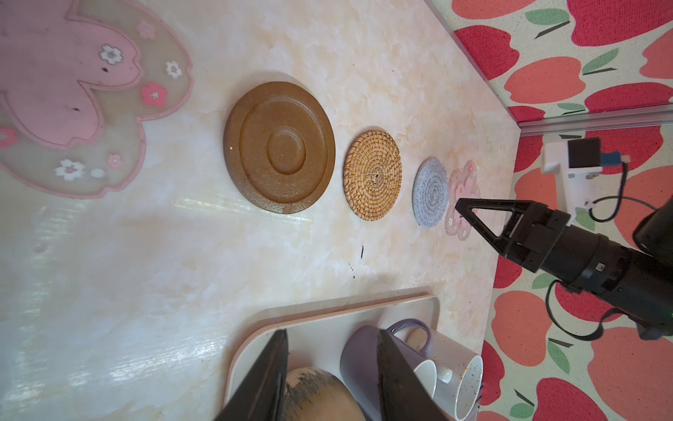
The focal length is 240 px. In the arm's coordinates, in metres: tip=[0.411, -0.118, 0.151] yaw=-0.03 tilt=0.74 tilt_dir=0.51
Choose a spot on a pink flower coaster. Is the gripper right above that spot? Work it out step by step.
Pink flower coaster: at (66, 98)
Spot straight below the gripper: (228, 254)
Error right in the picture ≈ -0.085 m
Error up in the picture ≈ 0.103 m
Picture right, in the arm's axes = (cos(yaw), sin(yaw)) = (cos(-0.03), sin(-0.03)) = (1.000, -0.030)
Picture up, in the arm's axes = (-sin(yaw), cos(yaw)) = (0.030, 1.000)
Move = error right · picture right + error up · picture up = -0.085 · (1.000, -0.030) + 0.103 · (0.030, 1.000) = (-0.082, 0.106) m
New position = tip + move = (0.411, -0.118) + (-0.082, 0.106) = (0.329, -0.012) m
Distance to move = √((-0.082)² + 0.106²) = 0.134 m
Lined up (within 0.02 m)? 0.134 ≥ 0.02, so no
